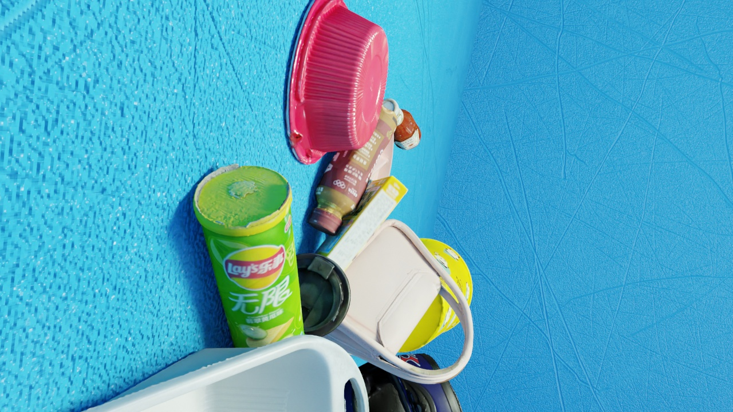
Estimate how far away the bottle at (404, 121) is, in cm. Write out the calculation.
Edge pixels: (393, 99), (409, 149)
Actual span ≈ 9.6 cm
Apparent span = √((409 - 393)² + (149 - 99)²) = 52 px
Focal length ≈ 530 px
Distance = focal length × actual span / apparent span = 530 × 9.6 / 52 = 97.8 cm
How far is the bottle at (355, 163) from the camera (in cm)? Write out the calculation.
Edge pixels: (391, 99), (323, 232)
Actual span ≈ 19.0 cm
Apparent span = √((391 - 323)² + (232 - 99)²) = 149 px
Distance = focal length × actual span / apparent span = 530 × 19.0 / 149 = 67.6 cm
